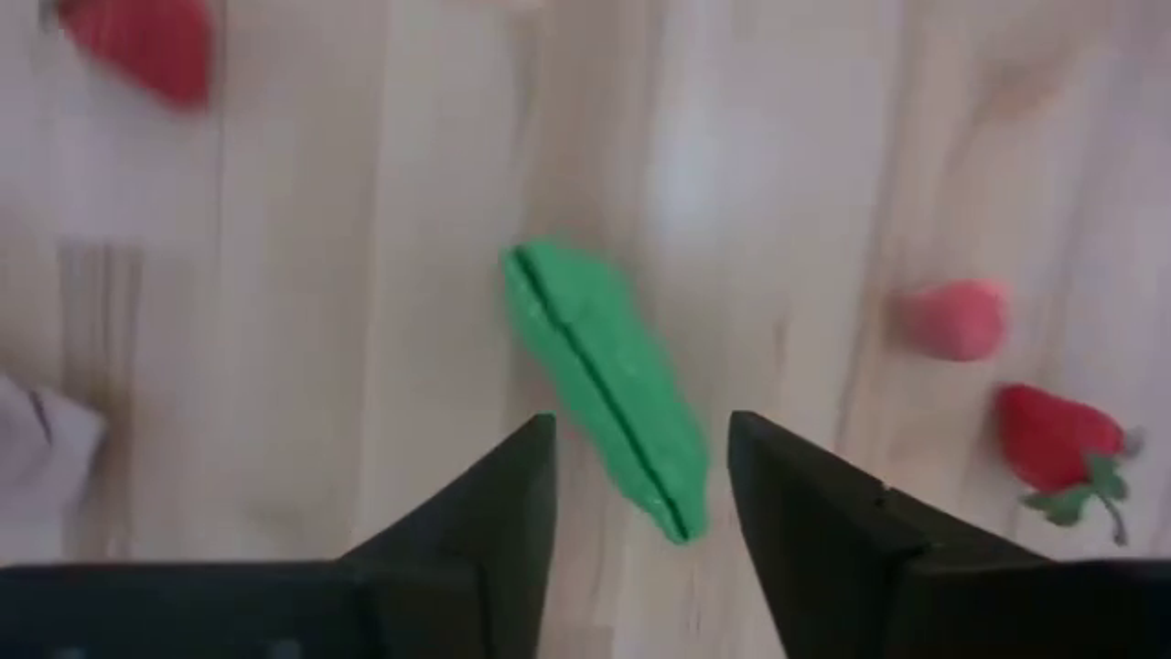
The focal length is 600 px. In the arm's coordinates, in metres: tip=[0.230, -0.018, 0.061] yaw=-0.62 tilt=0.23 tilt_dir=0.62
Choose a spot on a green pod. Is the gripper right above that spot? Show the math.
Green pod: pixel (610, 388)
Spot straight below the gripper: (611, 370)
Error right in the image: about 0.000 m
Error up in the image: about -0.005 m
Image right, in the arm's axes = (cos(yaw), sin(yaw)) = (cos(-0.62), sin(-0.62)) = (0.814, -0.581)
Image up, in the arm's axes = (-sin(yaw), cos(yaw)) = (0.581, 0.814)
Move = error right * image right + error up * image up = 0.000 * (0.814, -0.581) + (-0.005) * (0.581, 0.814) = (-0.003, -0.004) m
New position = tip + move = (0.230, -0.018) + (-0.003, -0.004) = (0.227, -0.022) m
Length of the move = sqrt((-0.003)^2 + (-0.004)^2) = 0.005 m
Lined up (within 0.02 m)? 0.005 < 0.02, so yes
